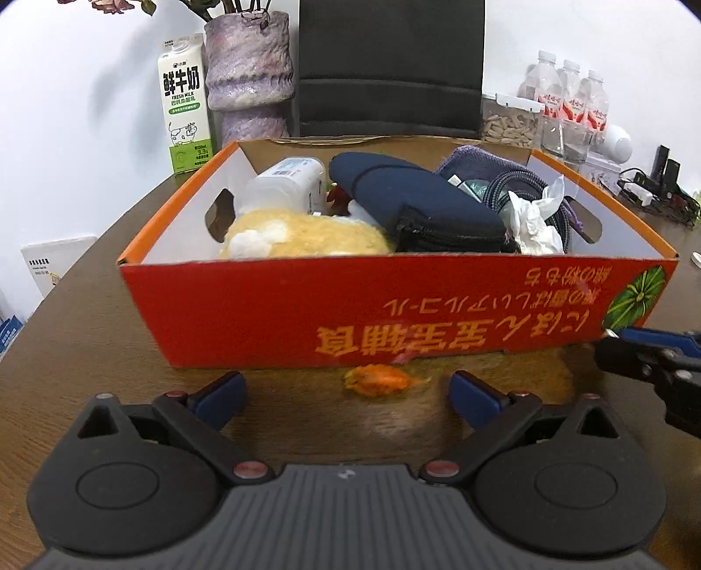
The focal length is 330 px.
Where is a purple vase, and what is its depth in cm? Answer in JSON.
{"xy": [250, 75], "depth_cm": 35.5}
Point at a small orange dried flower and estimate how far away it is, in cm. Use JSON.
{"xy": [379, 380], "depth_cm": 15.0}
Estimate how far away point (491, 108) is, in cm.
39.1
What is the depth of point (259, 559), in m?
0.036
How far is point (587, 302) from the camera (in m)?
0.146
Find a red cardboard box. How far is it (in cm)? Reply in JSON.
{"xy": [263, 302], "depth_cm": 13.2}
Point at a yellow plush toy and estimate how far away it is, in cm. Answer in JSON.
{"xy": [307, 237], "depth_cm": 15.9}
